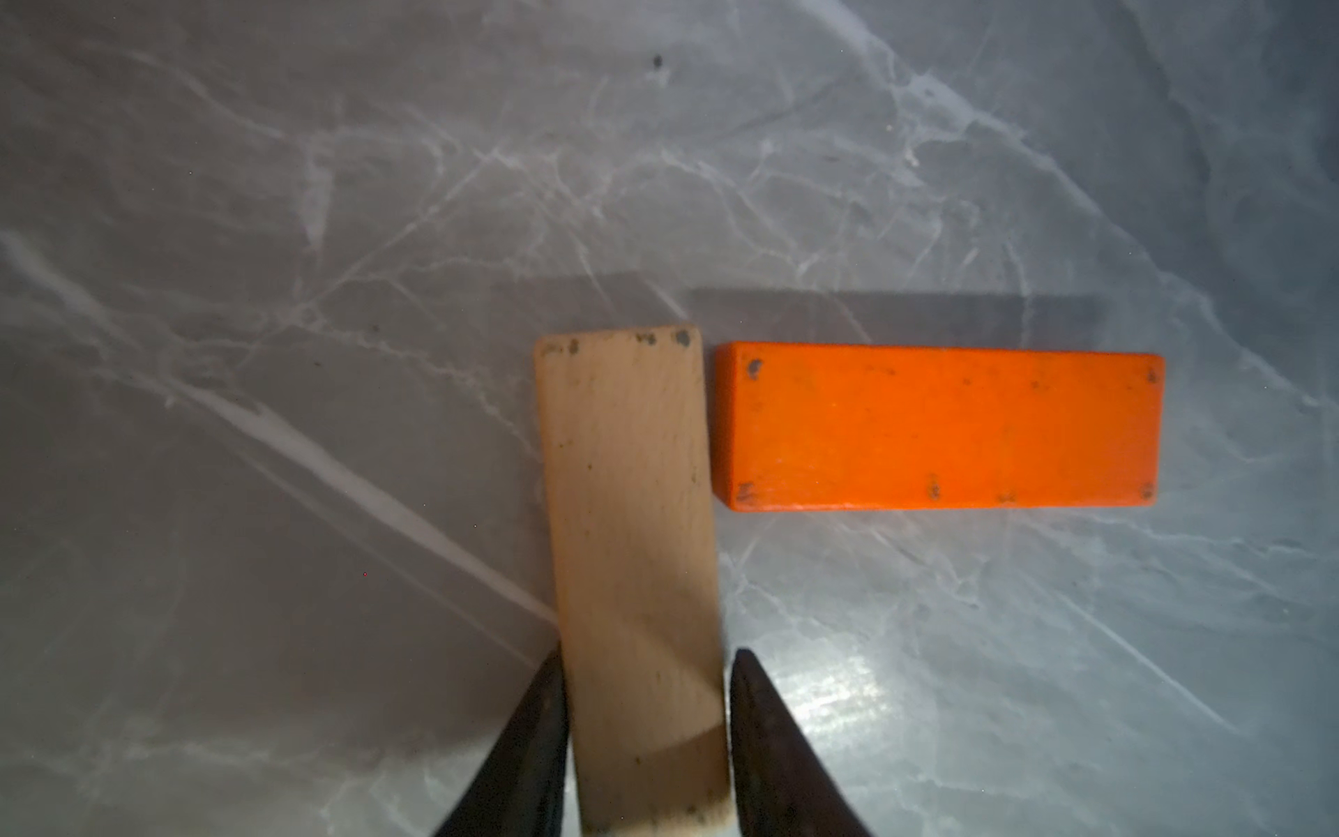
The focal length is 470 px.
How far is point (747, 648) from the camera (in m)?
0.093
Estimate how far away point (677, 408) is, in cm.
8.2
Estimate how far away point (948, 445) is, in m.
0.089
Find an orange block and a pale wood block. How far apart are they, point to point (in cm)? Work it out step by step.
Orange block: at (935, 427), depth ≈ 8.8 cm
Pale wood block: at (630, 543), depth ≈ 8.2 cm
Gap across the image ≈ 6.0 cm
Depth gap = 8.8 − 8.2 = 0.6 cm
Straight-line distance = √(gap across the image² + depth gap²) = √(6.0² + 0.6²) = 6.0 cm
